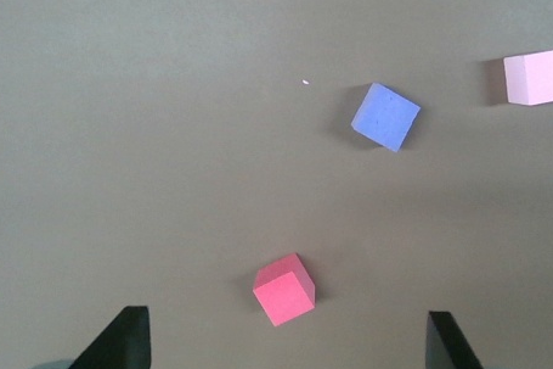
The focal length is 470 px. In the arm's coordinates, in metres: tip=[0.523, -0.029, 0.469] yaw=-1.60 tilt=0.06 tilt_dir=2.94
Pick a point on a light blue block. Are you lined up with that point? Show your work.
Light blue block: pixel (385, 115)
Where the gripper would land: (314, 149)
Gap right in the image ≈ 0.087 m
Gap up in the image ≈ 0.049 m
Image right, in the arm's axes = (cos(yaw), sin(yaw)) = (cos(-1.60), sin(-1.60)) = (-0.029, -1.000)
Image up, in the arm's axes = (-sin(yaw), cos(yaw)) = (1.000, -0.029)
Move = gap right · image right + gap up · image up = 0.087 · (-0.029, -1.000) + 0.049 · (1.000, -0.029) = (0.046, -0.088) m
New position = tip + move = (0.523, -0.029) + (0.046, -0.088) = (0.569, -0.117) m
Length of the move = √(0.046² + (-0.088)²) = 0.099 m
Lined up (within 0.02 m)? 0.099 ≥ 0.02, so no
